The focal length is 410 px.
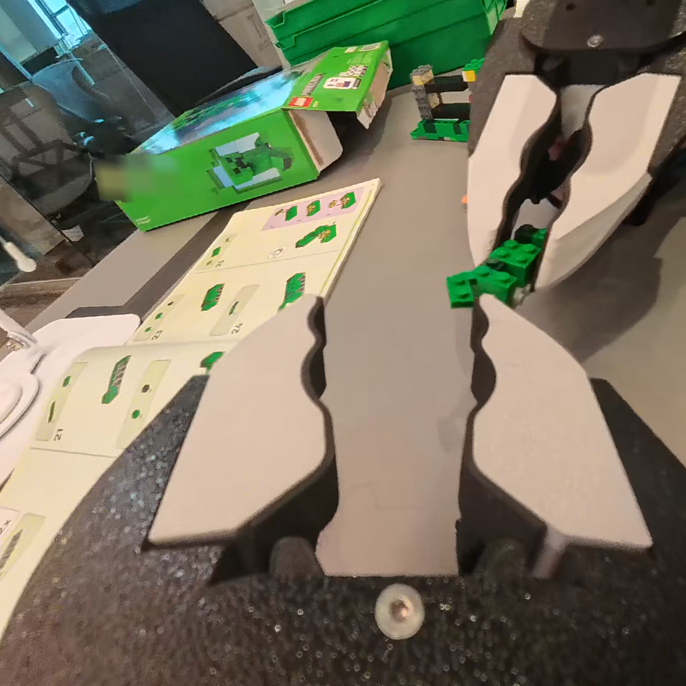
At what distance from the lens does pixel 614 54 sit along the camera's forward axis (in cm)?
14.6

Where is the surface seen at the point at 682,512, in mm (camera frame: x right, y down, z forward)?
(54, 27, 59)

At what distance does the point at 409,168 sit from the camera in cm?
37.5

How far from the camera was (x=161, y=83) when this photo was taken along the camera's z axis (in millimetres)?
1104

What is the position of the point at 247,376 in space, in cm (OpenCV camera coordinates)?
(-2.1, 0.7, 9.6)

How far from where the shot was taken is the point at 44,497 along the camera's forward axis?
0.27 m

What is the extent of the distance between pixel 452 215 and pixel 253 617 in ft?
0.94

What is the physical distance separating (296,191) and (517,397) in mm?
416

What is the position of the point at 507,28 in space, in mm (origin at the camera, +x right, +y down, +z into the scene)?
(78, -149, 178)

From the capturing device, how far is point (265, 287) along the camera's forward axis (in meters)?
0.33

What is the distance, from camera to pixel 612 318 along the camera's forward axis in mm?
177

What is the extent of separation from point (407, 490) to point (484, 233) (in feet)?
0.36

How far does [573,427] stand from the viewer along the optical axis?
75mm

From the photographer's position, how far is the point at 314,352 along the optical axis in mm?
102

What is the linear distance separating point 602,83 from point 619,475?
7.08 inches

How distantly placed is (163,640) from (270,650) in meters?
0.01

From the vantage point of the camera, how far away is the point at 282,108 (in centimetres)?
39.6

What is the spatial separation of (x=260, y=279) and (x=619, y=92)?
0.876 ft
